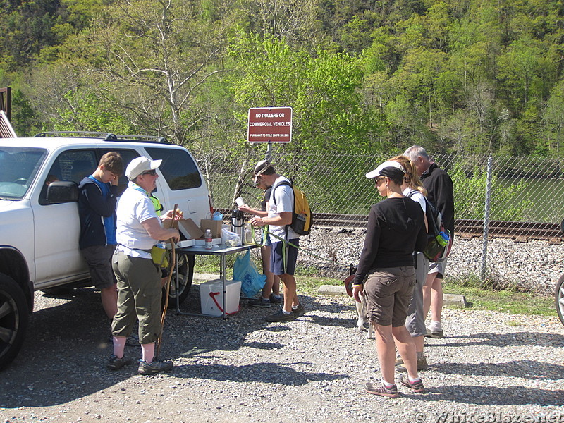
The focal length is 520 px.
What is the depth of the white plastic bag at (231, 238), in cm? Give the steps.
Edges: (221, 239), (241, 239)
Real size ≈ 26.4 cm
Size in pixels = 241 − 221 = 20 px
Distance = focal length × real size ÷ size in pixels = 520 × 26.4 ÷ 20 = 686.4 cm
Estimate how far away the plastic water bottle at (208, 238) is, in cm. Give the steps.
Edges: (208, 228), (208, 249)
Real size ≈ 25.0 cm
Size in pixels = 249 − 228 = 21 px
Distance = focal length × real size ÷ size in pixels = 520 × 25.0 ÷ 21 = 619.0 cm
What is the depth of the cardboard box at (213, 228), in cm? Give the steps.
Edges: (200, 228), (222, 228)
Real size ≈ 27.3 cm
Size in pixels = 222 − 200 = 22 px
Distance = focal length × real size ÷ size in pixels = 520 × 27.3 ÷ 22 = 645.3 cm
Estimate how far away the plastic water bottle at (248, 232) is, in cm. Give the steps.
Edges: (248, 223), (249, 245)
Real size ≈ 29.7 cm
Size in pixels = √((249 − 248)² + (245 − 223)²) = 22 px
Distance = focal length × real size ÷ size in pixels = 520 × 29.7 ÷ 22 = 702.0 cm
